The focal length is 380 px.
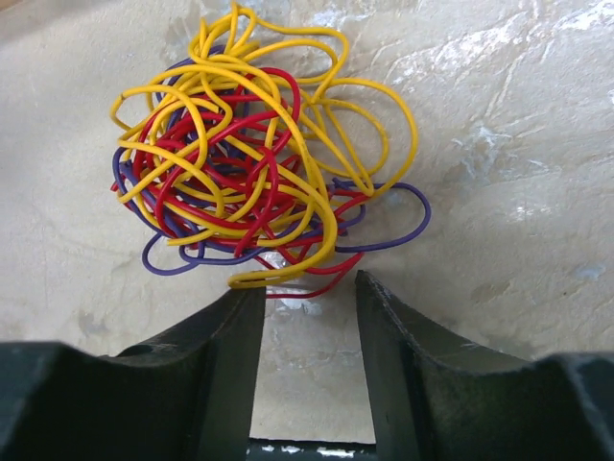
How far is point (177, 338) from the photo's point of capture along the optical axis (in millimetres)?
81

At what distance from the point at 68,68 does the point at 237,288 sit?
142 mm

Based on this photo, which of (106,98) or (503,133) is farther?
(106,98)

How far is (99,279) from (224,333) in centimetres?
15.2

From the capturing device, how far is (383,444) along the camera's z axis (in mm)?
94

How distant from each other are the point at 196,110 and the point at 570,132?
0.113 metres

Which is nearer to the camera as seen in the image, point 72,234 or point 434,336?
point 434,336

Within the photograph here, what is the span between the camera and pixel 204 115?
4.14 inches

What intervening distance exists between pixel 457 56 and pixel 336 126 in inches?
1.80

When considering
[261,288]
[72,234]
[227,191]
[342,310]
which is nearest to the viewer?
[227,191]

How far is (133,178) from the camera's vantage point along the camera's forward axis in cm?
11.2

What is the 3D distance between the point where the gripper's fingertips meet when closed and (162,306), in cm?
8.9

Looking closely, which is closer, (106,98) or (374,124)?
(374,124)

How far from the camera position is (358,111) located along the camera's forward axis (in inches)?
5.31

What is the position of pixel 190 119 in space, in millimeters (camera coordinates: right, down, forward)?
(-36, -34, 110)

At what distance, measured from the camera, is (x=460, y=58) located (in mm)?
122

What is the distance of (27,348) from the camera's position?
0.034 metres

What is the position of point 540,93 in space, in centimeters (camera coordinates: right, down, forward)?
(7.1, -4.5, 11.7)

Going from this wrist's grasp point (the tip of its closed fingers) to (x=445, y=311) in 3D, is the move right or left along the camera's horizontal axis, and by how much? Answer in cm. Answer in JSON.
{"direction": "right", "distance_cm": 5.1}

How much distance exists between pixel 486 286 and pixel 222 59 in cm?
11.7

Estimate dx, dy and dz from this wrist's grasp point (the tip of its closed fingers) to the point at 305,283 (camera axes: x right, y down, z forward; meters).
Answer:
(-0.002, 0.002, 0.011)

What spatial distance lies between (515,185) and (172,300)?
160 millimetres

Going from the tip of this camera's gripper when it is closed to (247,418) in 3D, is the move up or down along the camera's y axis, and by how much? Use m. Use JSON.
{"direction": "down", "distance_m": 0.033}

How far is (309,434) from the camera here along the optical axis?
0.180 meters

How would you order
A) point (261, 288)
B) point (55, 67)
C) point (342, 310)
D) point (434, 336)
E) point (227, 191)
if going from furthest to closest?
1. point (55, 67)
2. point (342, 310)
3. point (261, 288)
4. point (227, 191)
5. point (434, 336)

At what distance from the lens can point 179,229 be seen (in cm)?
10.8

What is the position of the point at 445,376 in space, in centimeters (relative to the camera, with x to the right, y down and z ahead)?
(1.7, 1.8, 4.9)
